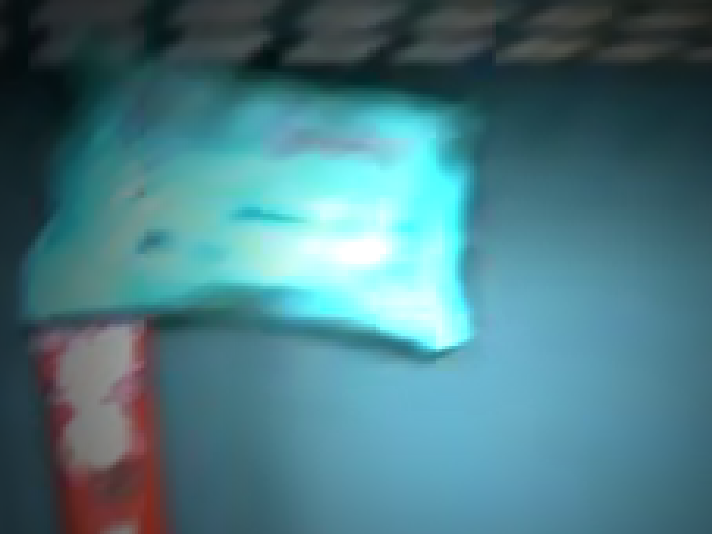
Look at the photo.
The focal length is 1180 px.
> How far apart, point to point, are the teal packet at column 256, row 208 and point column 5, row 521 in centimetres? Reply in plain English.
About 11.7 cm apart.
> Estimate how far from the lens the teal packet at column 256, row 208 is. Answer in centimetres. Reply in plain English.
Its depth is about 36.9 cm.
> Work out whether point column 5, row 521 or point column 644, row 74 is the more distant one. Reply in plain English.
point column 644, row 74
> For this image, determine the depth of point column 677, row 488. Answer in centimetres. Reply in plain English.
Its depth is about 41.0 cm.
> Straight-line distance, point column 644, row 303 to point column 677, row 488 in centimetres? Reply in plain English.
roughly 6.9 cm
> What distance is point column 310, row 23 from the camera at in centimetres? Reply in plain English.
It's 36.7 cm away.
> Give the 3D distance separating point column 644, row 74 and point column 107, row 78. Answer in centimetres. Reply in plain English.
That's roughly 18.2 cm.
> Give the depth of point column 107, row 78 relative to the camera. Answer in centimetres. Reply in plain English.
It's about 37.0 cm away.
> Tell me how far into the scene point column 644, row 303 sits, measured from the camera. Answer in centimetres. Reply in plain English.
About 41.9 cm from the camera.
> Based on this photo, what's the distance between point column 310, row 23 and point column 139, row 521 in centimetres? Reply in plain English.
They're about 15.6 cm apart.
